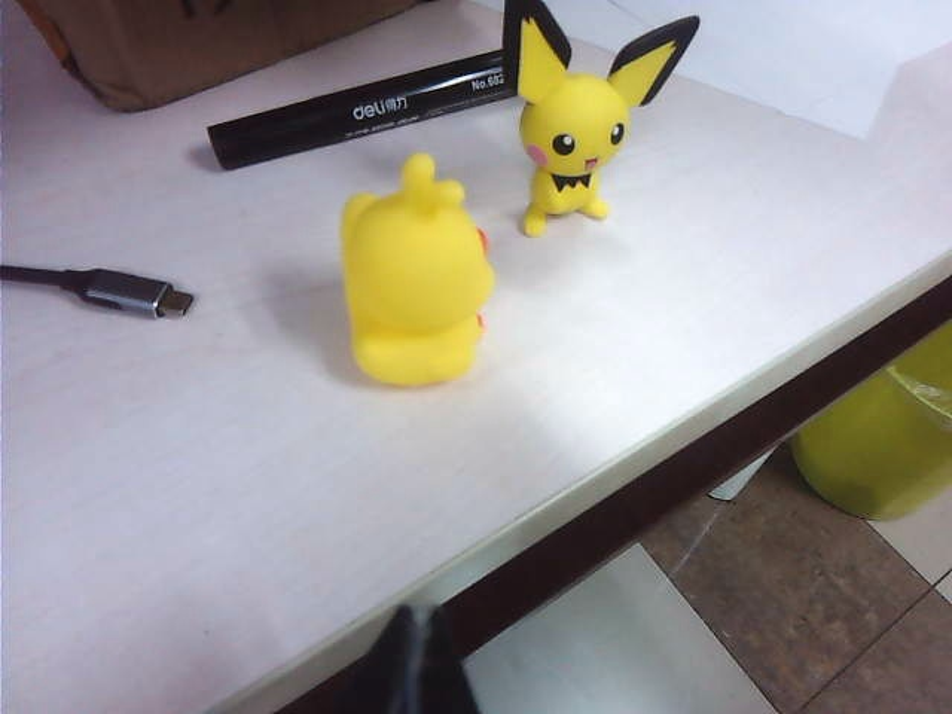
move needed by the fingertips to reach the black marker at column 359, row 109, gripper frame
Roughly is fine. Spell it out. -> two inches to the left, then two inches up, then eight inches forward
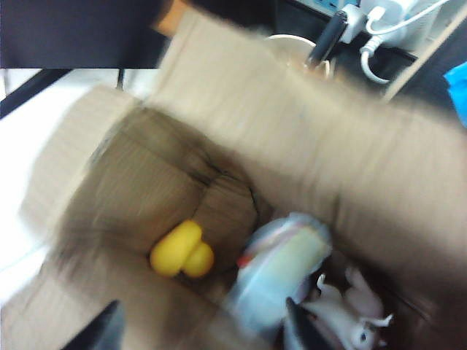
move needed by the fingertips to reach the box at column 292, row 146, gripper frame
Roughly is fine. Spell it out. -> one inch to the right, then zero inches up, then three inches forward
